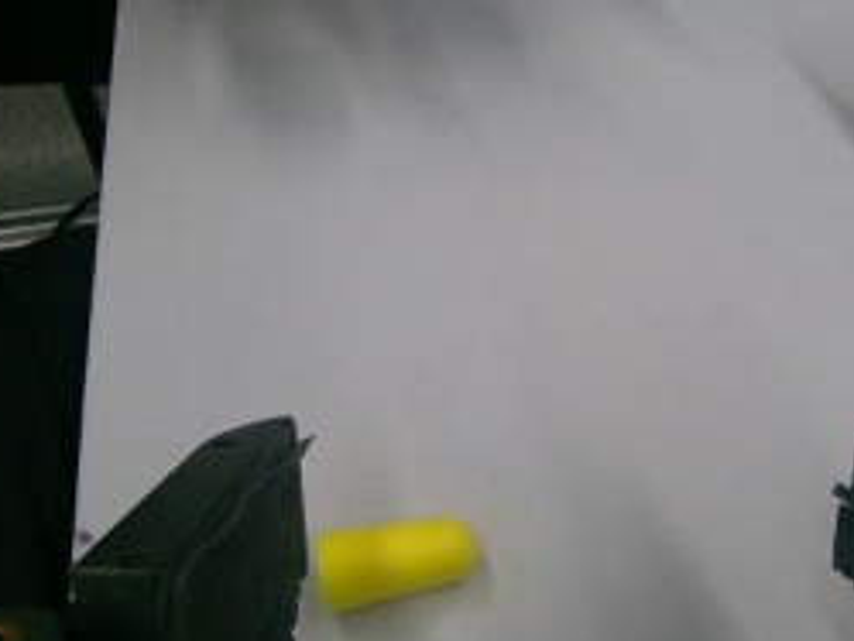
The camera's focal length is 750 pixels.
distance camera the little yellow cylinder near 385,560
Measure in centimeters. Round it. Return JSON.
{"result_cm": 11}
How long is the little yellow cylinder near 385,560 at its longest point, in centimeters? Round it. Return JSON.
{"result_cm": 2}
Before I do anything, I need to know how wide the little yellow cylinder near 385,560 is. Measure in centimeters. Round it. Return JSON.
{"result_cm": 1}
